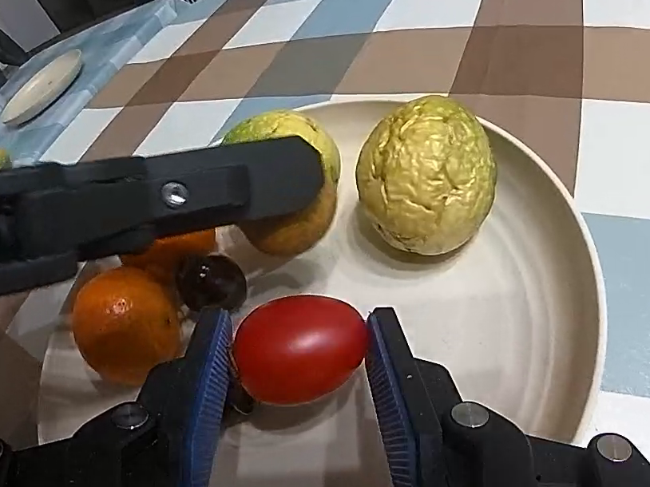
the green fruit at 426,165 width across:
47 millimeters
